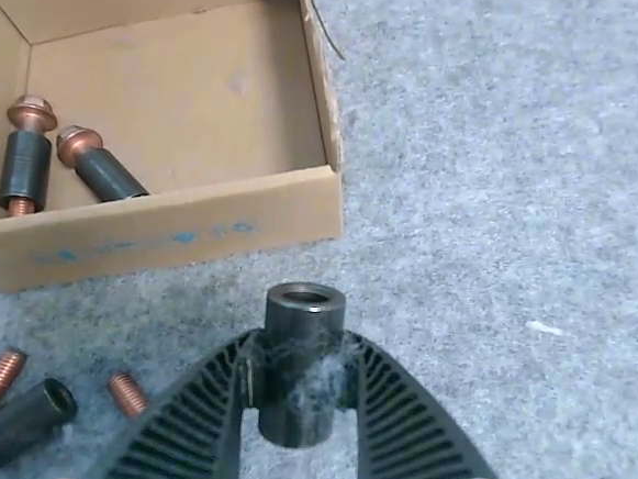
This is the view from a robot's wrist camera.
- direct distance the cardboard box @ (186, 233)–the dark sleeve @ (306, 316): 9.2 cm
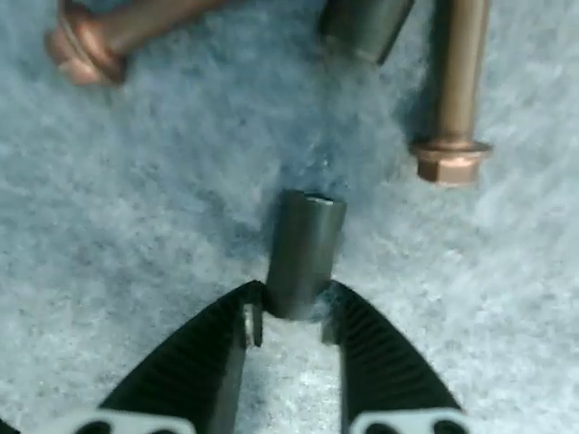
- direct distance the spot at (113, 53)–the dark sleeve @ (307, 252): 6.8 cm
